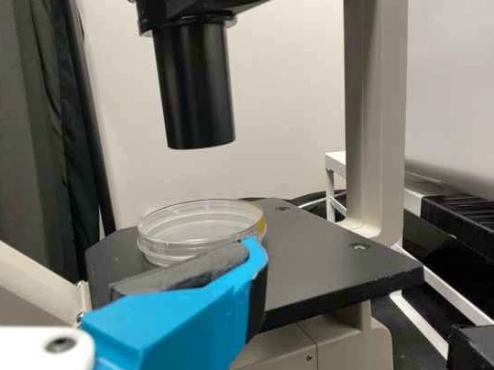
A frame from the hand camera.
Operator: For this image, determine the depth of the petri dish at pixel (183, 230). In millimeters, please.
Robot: 289
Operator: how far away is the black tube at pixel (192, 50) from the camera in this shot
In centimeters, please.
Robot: 22.9
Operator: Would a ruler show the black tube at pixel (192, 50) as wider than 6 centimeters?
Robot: No.
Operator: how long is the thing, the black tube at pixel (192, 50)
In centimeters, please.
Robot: 6.8
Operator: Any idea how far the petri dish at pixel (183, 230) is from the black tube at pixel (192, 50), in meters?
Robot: 0.121
